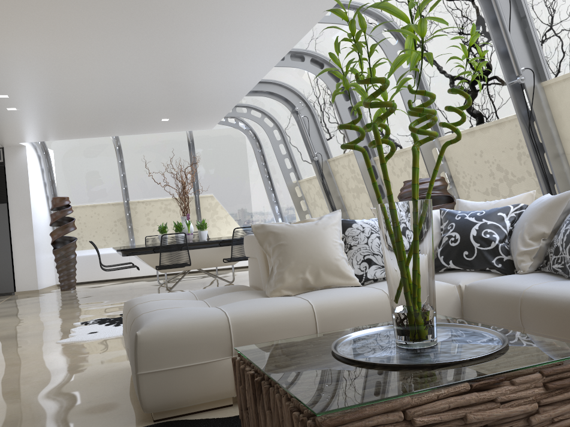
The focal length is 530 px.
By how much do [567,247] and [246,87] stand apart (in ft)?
18.5

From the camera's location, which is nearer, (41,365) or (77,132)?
(41,365)

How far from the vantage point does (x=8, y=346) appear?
4.96 metres

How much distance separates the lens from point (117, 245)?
12077 mm

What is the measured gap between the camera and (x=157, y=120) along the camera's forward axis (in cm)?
931

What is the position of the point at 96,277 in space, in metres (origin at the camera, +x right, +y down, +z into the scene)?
(-4.07, 1.39, 11.55)

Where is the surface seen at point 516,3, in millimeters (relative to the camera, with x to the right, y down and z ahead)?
(1991, -1810, 4563)

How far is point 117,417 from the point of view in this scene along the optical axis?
2696 millimetres

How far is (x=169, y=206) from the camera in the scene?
11974 mm

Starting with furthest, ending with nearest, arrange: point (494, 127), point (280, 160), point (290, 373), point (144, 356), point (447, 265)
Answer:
point (280, 160)
point (494, 127)
point (447, 265)
point (144, 356)
point (290, 373)

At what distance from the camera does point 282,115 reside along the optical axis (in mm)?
9973

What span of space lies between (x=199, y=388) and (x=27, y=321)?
15.7ft

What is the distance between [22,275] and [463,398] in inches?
421

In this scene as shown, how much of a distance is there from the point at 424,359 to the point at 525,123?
11.8 ft

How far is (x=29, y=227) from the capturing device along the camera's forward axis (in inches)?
414

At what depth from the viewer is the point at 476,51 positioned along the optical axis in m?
5.20

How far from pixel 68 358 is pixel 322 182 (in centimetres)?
560

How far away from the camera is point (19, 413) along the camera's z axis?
2.91 m

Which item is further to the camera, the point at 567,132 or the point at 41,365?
the point at 567,132

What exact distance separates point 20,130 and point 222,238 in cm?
399

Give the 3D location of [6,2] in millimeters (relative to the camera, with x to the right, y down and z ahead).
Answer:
(-2264, -1718, 4382)

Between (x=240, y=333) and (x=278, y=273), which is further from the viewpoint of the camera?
(x=278, y=273)

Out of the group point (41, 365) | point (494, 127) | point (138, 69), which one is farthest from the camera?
point (138, 69)
